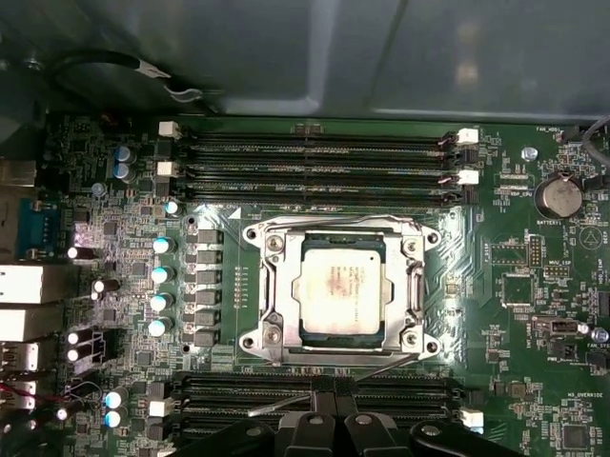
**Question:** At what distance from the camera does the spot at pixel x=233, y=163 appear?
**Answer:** 7.8 in

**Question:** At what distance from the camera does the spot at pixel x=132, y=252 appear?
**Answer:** 7.7 in

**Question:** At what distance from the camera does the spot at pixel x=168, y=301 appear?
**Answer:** 7.5 in

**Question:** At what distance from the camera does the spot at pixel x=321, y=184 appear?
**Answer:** 7.8 in

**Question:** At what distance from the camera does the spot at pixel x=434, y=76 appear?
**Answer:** 6.2 in

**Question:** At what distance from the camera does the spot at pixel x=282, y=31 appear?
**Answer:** 5.3 in

